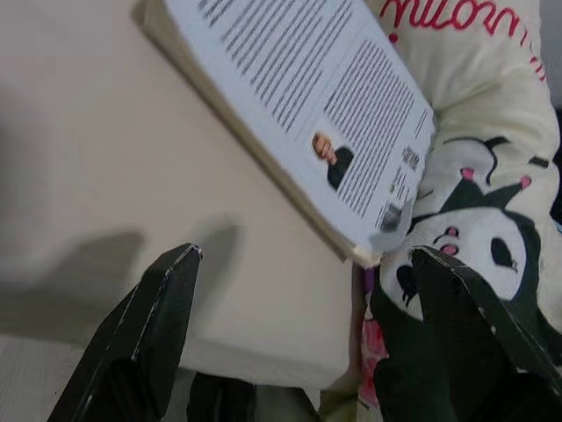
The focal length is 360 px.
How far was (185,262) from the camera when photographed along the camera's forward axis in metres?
0.10

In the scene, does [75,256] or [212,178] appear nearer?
[75,256]

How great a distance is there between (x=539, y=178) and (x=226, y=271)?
0.22 m

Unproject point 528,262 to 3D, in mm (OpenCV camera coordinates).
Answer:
(161, 37, 235)

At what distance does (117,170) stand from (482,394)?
132 millimetres

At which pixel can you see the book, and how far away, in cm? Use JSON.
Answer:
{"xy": [308, 131], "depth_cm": 19.9}

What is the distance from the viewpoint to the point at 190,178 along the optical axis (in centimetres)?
15.9

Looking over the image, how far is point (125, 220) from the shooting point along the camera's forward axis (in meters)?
0.14

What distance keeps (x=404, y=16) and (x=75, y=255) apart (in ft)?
0.90

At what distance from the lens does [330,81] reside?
0.694 ft

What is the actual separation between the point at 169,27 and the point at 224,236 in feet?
0.31

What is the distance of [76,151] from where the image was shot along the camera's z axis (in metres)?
0.12

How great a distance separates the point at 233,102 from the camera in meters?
0.17

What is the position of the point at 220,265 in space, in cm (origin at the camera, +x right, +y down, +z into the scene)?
(-3.0, 2.8, 17.0)

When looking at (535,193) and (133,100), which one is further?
(535,193)

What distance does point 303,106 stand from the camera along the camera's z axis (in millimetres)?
197

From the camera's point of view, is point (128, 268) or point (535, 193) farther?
point (535, 193)

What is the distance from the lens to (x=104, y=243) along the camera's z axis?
5.16 inches
